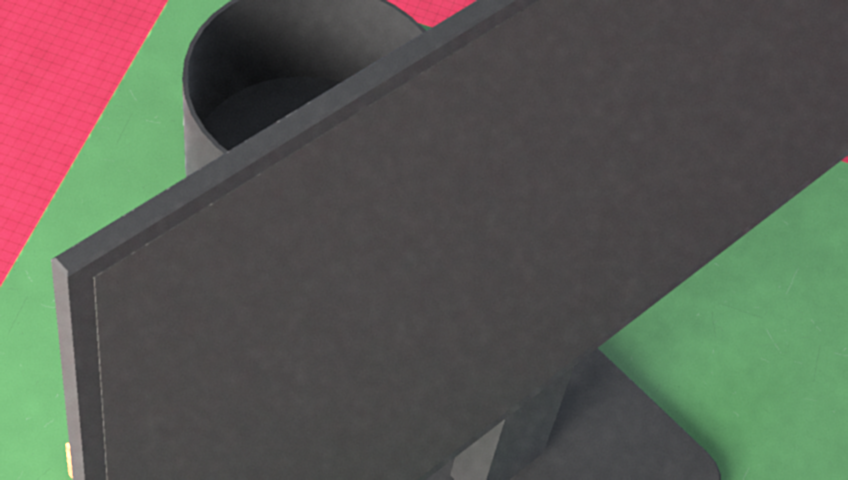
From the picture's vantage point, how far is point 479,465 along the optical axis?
1.025m

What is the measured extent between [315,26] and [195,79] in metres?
0.097

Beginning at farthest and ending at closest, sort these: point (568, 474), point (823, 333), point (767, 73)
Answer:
point (823, 333)
point (568, 474)
point (767, 73)

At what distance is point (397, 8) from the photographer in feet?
3.811

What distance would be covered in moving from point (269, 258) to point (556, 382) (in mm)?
421

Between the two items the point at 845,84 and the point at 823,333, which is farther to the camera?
the point at 823,333

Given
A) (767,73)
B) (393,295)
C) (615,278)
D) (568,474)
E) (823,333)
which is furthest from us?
(823,333)

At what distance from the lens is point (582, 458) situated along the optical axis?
108.0cm

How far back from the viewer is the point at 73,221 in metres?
1.149

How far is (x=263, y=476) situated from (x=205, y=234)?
20.9 cm

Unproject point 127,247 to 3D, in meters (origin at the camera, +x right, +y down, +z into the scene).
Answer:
(-0.088, 0.002, 0.526)

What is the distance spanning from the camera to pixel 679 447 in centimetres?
109.3

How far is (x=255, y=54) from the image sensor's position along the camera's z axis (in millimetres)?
1203

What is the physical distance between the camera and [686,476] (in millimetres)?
1081

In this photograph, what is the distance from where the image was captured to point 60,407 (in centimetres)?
107.0

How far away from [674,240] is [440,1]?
1.506m

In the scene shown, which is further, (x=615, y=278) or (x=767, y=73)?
(x=615, y=278)

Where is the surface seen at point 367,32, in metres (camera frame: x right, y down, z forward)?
(-0.038, -0.140, 1.192)

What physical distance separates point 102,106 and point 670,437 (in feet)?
4.237

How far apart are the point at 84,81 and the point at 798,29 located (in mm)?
1540

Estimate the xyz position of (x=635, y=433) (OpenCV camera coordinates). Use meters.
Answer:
(0.131, 0.120, 1.095)

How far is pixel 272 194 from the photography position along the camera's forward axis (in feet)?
1.862
